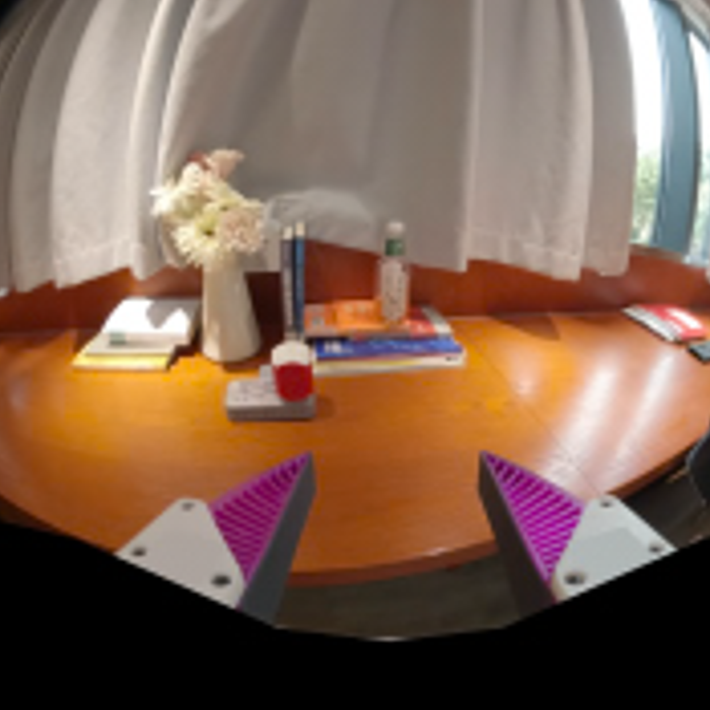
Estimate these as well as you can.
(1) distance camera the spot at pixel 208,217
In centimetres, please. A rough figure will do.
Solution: 52 centimetres.
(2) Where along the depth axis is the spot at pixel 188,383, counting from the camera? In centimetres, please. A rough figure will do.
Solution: 61 centimetres.
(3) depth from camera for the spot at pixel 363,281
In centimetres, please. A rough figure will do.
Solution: 80 centimetres.
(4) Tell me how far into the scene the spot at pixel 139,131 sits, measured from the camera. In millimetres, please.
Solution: 452 millimetres.
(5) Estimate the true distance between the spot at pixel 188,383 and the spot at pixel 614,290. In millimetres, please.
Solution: 1198 millimetres.
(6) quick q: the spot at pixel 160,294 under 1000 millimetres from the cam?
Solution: Yep.
